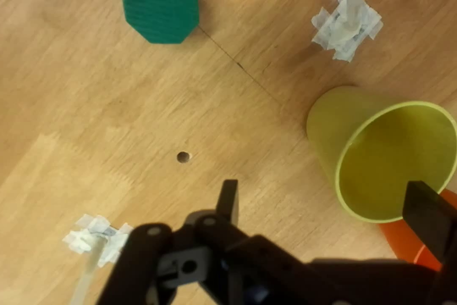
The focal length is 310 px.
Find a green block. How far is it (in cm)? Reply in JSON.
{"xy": [163, 19], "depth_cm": 16.3}
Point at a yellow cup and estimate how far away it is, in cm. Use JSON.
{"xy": [384, 138], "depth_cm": 23.0}
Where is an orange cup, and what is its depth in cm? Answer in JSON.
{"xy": [410, 249], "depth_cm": 21.9}
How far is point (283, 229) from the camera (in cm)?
28.8
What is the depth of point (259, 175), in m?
0.258
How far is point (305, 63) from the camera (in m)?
0.226
